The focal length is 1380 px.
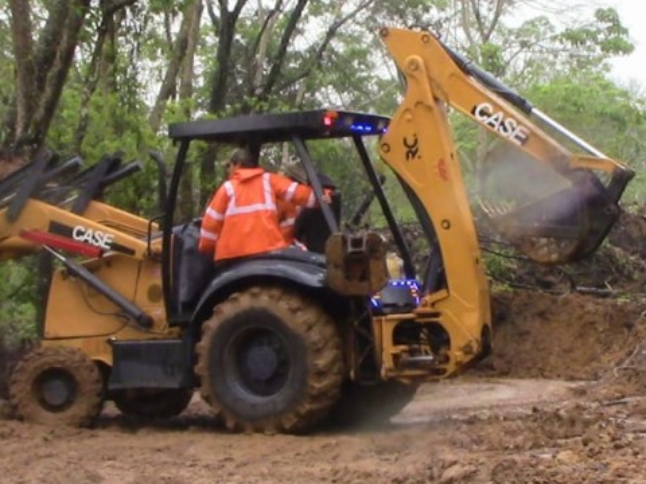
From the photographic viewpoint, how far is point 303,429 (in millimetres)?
10018

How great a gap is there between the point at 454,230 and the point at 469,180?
174cm

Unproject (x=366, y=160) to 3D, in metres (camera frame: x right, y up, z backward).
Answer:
(0.35, 0.65, -11.01)

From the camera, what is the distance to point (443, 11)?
31158mm

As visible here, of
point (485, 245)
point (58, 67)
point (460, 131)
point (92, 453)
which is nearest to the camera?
point (92, 453)

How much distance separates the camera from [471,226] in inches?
405

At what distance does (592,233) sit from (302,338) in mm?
2298

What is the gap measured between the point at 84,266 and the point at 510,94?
3.68 metres

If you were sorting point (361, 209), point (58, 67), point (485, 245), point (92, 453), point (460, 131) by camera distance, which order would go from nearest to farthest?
point (92, 453) < point (361, 209) < point (58, 67) < point (485, 245) < point (460, 131)

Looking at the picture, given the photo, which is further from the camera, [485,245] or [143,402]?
[485,245]

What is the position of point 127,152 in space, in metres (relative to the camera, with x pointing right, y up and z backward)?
(-2.26, 1.03, -15.97)

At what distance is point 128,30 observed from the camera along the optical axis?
1660cm

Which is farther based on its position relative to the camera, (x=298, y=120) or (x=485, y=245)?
(x=485, y=245)

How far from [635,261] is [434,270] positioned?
26.2ft

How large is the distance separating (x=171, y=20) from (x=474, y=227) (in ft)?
38.7

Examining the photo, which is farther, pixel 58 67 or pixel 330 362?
pixel 58 67

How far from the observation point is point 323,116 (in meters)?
9.99

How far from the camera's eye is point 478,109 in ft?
34.0

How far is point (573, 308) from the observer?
16.2m

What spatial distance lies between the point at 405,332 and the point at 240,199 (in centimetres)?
157

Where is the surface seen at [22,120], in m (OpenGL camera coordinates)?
(-2.98, 1.21, -13.72)

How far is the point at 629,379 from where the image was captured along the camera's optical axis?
12.7 metres

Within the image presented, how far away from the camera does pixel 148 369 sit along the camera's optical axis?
35.3 feet
